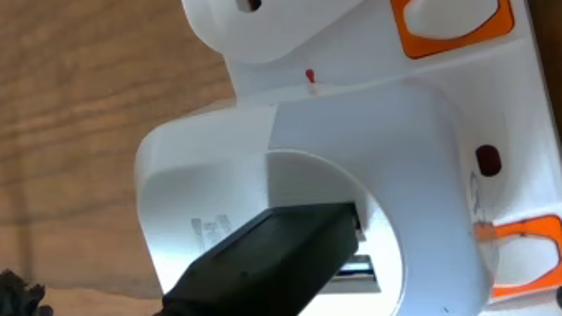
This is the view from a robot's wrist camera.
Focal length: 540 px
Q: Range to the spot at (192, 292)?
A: It's 2.6 in away.
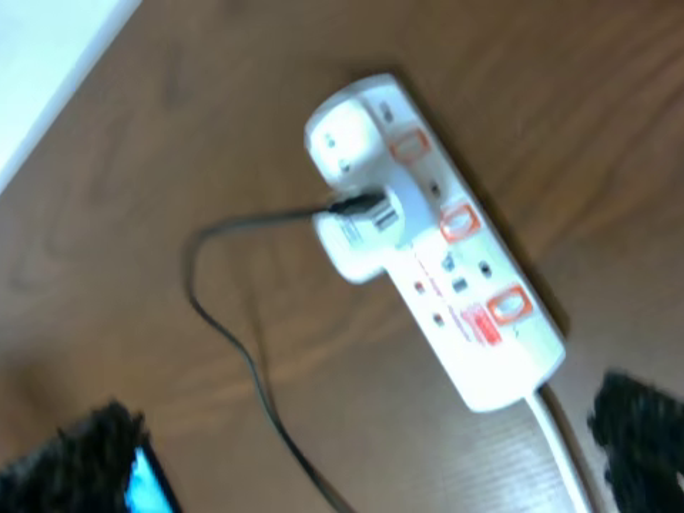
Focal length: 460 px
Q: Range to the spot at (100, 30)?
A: It's 16.4 in away.
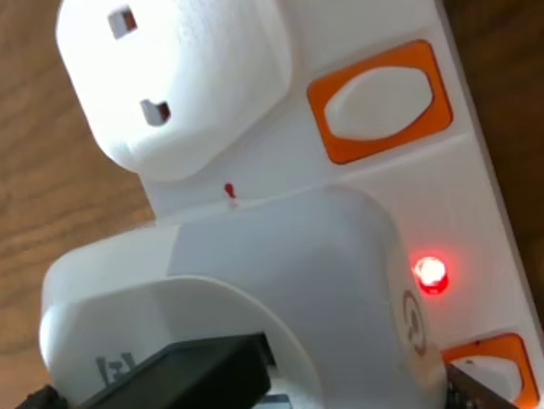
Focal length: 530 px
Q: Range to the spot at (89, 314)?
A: It's 3.3 in away.
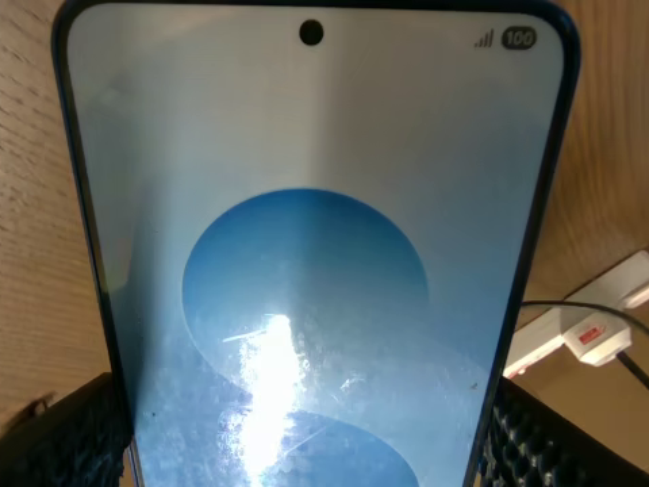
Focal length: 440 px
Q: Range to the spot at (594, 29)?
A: It's 6.5 in away.
